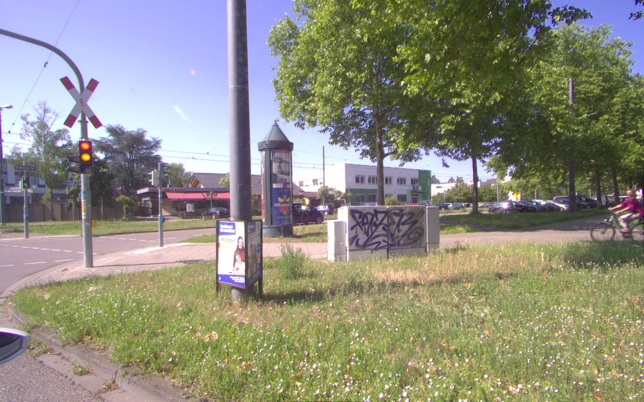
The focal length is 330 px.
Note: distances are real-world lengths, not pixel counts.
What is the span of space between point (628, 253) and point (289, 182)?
1213cm

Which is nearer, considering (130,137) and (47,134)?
(47,134)

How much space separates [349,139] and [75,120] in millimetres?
19763

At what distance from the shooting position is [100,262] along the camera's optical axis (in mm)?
9240

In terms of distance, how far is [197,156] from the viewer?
27.5m

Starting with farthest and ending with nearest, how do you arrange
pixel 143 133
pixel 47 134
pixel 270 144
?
1. pixel 143 133
2. pixel 47 134
3. pixel 270 144

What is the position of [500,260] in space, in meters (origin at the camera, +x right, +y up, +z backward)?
(4.13, -1.19, -7.63)

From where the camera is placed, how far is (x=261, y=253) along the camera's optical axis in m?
5.03

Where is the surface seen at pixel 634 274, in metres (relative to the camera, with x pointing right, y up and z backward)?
(5.48, -1.14, -5.80)

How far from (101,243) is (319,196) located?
1561 inches

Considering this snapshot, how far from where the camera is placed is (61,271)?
787 cm

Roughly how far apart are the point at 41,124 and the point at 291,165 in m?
39.3

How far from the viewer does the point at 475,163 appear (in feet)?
88.0

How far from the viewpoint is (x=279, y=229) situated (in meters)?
15.4

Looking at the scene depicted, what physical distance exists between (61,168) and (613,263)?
160ft

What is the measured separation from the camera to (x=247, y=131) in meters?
4.67

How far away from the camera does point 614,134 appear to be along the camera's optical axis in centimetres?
2899

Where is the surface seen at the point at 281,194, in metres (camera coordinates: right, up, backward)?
(-1.91, 0.58, -15.46)

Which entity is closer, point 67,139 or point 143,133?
point 67,139

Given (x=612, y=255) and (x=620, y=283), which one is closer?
(x=620, y=283)

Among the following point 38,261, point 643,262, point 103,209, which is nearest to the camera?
point 643,262

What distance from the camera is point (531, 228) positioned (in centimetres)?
1748

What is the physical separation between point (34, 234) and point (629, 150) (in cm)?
4133
